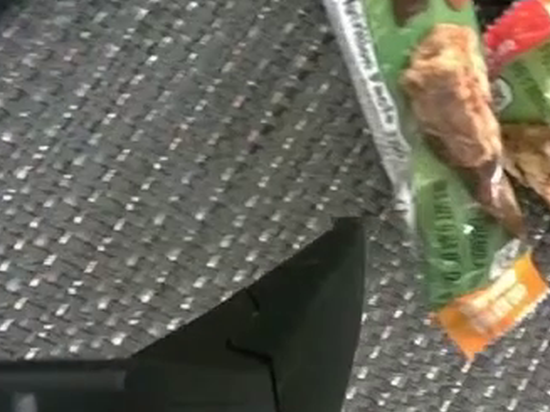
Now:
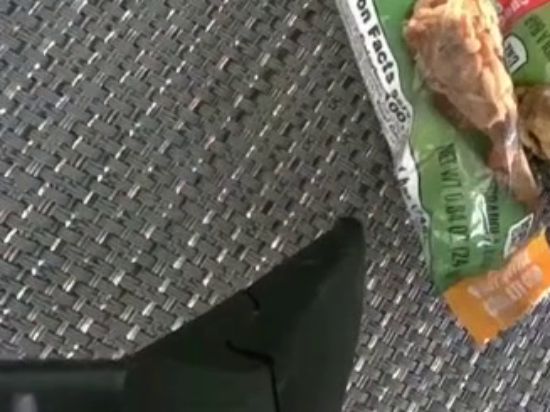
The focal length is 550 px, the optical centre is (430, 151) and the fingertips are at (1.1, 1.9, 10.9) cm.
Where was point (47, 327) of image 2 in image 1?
[84, 340]
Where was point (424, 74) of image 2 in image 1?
[420, 119]
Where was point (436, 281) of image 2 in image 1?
[430, 301]
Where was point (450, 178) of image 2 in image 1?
[442, 211]
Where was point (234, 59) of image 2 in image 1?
[249, 98]
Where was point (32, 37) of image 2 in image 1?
[69, 81]
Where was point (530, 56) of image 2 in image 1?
[516, 96]
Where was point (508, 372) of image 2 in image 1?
[497, 379]
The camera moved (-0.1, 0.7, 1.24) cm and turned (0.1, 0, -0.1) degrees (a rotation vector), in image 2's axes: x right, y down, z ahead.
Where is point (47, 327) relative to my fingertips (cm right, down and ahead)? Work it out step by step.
In image 1: (84, 340)
Lens distortion: small
Corrected for the turn = (84, 340) rotated by (-0.1, 0, 0.1) degrees = (83, 340)
Disparity in x = 83 - 47 = 36 px
Pixels from centre = 83 - 430 = -347 px
Depth = (focal length * move right - pixels from centre * move ahead) / disparity = (550 * (-0.1) - (-347) * 1.24) / 36 = (-55 - (-430.28)) / 36 = 375.28 / 36 = 10.4 cm
Right of the camera = (x - centre x) * depth / focal length = (47 - 430) * 10.4 / 550 = -7.2 cm
Down from the camera = (y - centre y) * depth / focal length = (327 - 151) * 10.4 / 550 = 3.3 cm
From the fingertips = (right, down, depth) - fingertips = (-7.2, 3.3, 10.4) - (1.1, 1.9, 10.9) = (-8.3, 1.4, -0.5) cm
Would the fingertips close on that exact spot? no
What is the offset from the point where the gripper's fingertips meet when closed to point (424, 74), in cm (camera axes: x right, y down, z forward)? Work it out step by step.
In image 1: (420, 119)
Lens distortion: small
Corrected for the turn = (420, 119) rotated by (-0.1, 0, 0.1) degrees = (420, 120)
Disparity in y = 120 - 74 = 46 px
Pixels from centre = 120 - 151 = -31 px
Depth = (focal length * move down - pixels from centre * move ahead) / disparity = (550 * 0.7 - (-31) * 1.24) / 46 = (385 - (-38.44)) / 46 = 423.44 / 46 = 9.2 cm
Right of the camera = (x - centre x) * depth / focal length = (424 - 430) * 9.2 / 550 = -0.1 cm
Down from the camera = (y - centre y) * depth / focal length = (74 - 151) * 9.2 / 550 = -1.3 cm
From the fingertips = (right, down, depth) - fingertips = (-0.1, -1.3, 9.2) - (1.1, 1.9, 10.9) = (-1.2, -3.2, -1.7) cm
Would the fingertips close on that exact spot? no
